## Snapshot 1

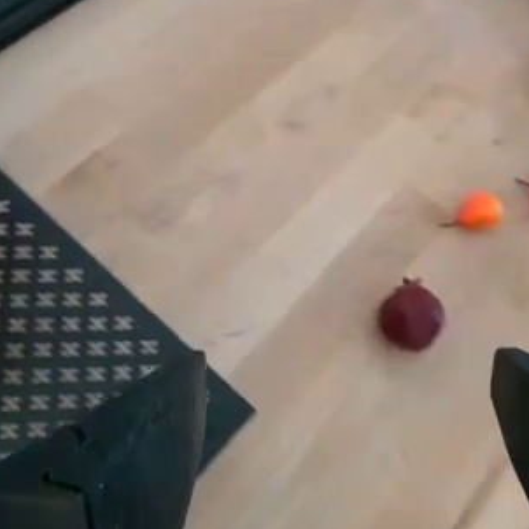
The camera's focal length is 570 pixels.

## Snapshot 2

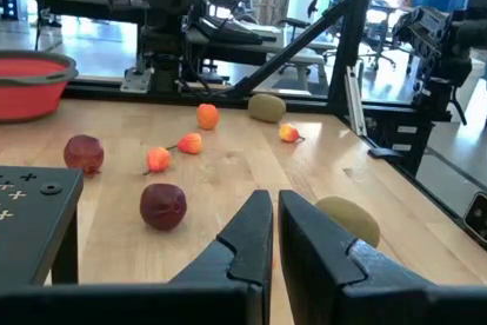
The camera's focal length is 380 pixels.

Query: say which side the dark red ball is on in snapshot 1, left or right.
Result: right
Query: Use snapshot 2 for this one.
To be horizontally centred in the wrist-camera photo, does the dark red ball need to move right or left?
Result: right
